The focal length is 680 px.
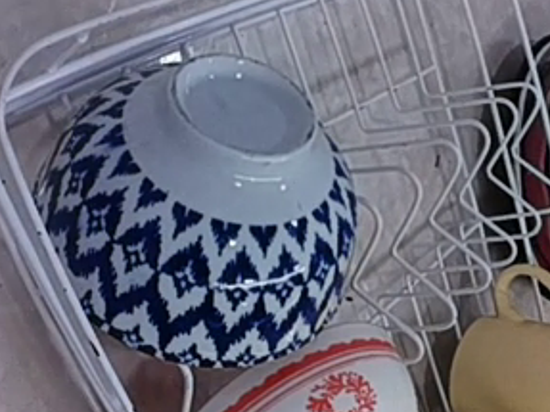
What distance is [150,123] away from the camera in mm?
198

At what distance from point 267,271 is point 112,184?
0.050 metres

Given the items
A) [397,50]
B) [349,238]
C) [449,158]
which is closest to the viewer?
[349,238]

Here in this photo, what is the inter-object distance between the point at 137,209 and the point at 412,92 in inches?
10.83

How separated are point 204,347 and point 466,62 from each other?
338 mm

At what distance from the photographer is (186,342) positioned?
0.637ft

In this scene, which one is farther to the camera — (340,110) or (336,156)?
(340,110)

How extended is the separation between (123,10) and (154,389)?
0.552ft

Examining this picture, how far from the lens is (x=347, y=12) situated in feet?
1.246

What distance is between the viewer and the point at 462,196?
45.0 cm

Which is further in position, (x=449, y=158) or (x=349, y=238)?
(x=449, y=158)

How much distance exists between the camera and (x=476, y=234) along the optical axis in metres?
0.457

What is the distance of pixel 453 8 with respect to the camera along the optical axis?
44.7 cm

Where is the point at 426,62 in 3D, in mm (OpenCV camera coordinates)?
(97, -94, 427)

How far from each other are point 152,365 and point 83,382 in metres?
0.038

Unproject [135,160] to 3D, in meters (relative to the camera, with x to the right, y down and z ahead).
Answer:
(-0.040, -0.013, 0.191)

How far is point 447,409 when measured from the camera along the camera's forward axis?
16.06 inches

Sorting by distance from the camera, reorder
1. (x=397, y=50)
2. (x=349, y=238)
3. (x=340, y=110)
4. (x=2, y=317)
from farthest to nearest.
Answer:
(x=397, y=50) > (x=340, y=110) > (x=2, y=317) > (x=349, y=238)

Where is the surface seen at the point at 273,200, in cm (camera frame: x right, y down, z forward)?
(-0.1, -0.2, 19.3)

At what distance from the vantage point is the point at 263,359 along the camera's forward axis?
0.685 ft

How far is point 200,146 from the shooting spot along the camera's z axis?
189 mm

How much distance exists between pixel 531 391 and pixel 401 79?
206 mm

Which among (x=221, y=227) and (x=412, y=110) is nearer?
(x=221, y=227)
